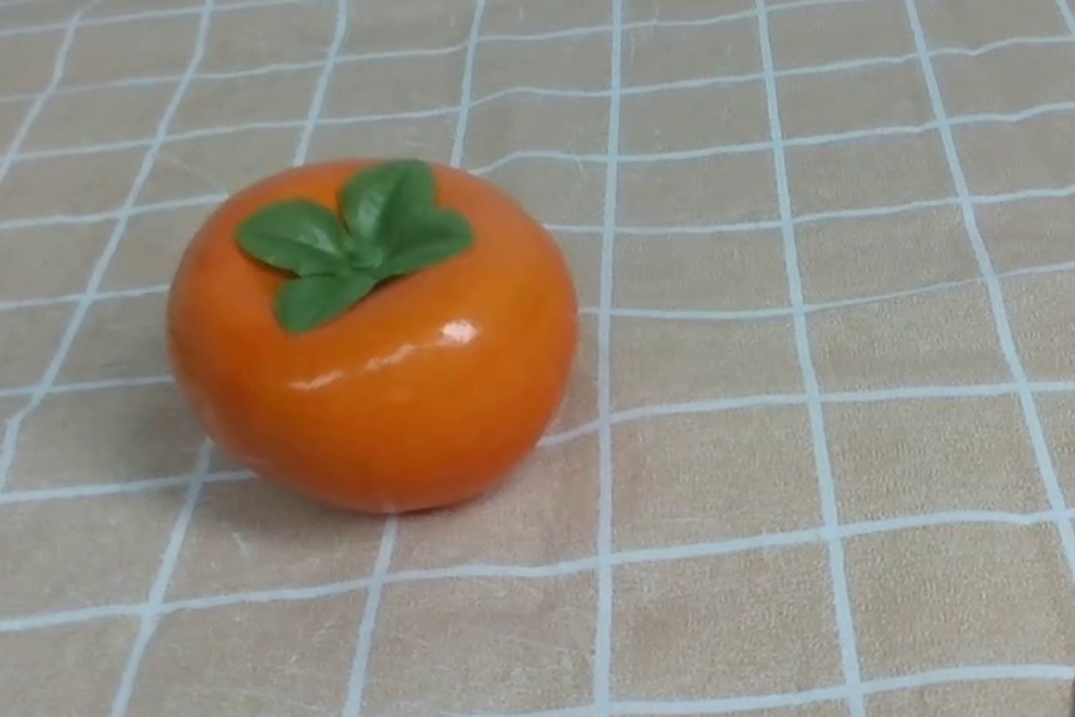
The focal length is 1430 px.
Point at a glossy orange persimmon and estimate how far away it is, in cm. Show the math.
Location: (380, 409)
Endpoints: (168, 337), (577, 337)
Span in the image = 577 − 168 = 409 px
True span ≈ 8.4 cm
Distance = focal length × true span ÷ span in the image = 1430 × 8.4 ÷ 409 = 29.4 cm
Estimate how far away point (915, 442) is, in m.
0.319
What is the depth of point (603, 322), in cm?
36.1
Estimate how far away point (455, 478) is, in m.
0.300
